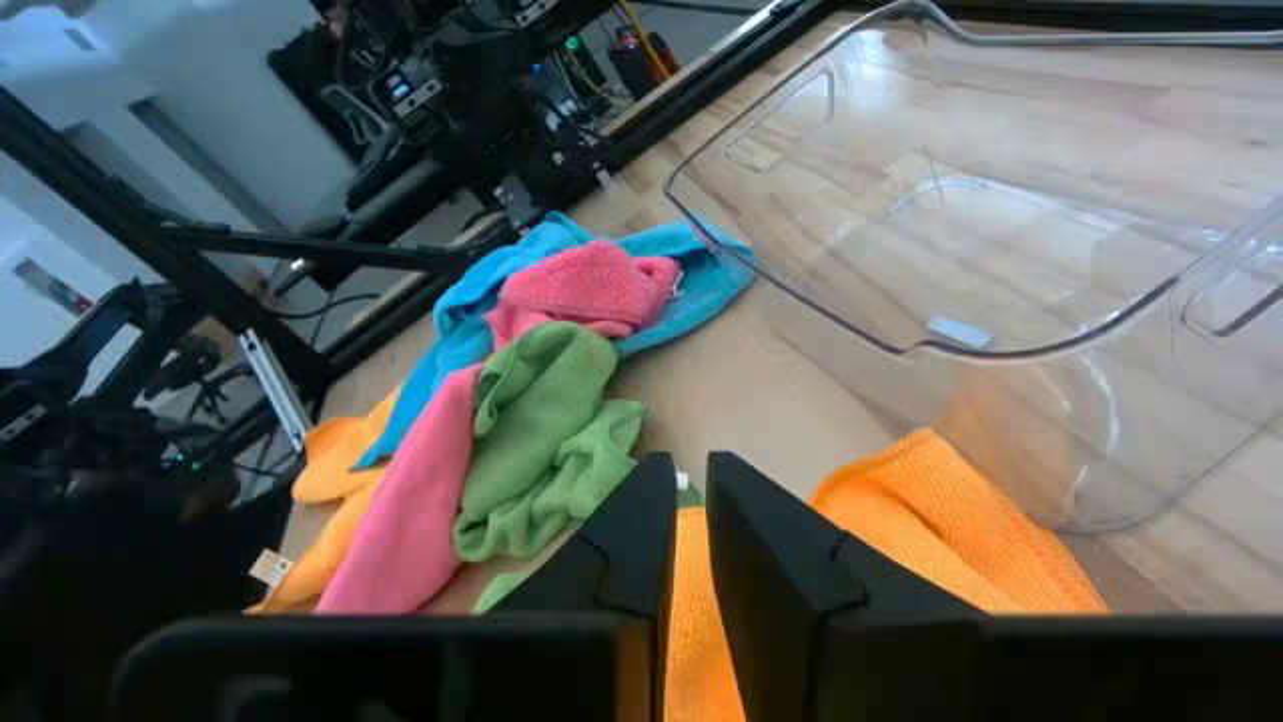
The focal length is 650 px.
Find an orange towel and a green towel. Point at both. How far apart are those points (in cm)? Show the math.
Orange towel: pixel (911, 500), depth ≈ 23.4 cm
Green towel: pixel (554, 434), depth ≈ 36.9 cm
Gap across the image ≈ 14.5 cm
Depth gap = 36.9 − 23.4 = 13.5 cm
Straight-line distance = √(gap across the image² + depth gap²) = √(14.5² + 13.5²) = 19.8 cm
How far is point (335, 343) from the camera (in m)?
0.806
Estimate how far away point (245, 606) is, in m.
0.508
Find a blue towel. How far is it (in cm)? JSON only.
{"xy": [714, 279], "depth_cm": 45.0}
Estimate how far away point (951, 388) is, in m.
0.299
